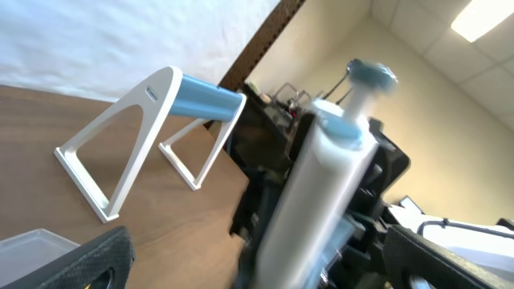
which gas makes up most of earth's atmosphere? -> nitrogen
Does the stand at pixel <161, 120> lie on the left-hand or right-hand side of the gripper? -> My answer: left.
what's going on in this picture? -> a tilted view of a brown tabletop with a white and blue stand, a clear plastic container and a blurry white and black piece of equipment in a room.
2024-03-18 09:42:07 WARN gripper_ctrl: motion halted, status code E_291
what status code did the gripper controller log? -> the logged status code was E_291.
Fingertips: closer than 2 inches to the spot at pixel <322, 185>? Write 1 for yes and 0 for no. -> 1
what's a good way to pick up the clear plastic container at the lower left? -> grip its rim gently
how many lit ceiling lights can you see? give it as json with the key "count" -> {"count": 1}
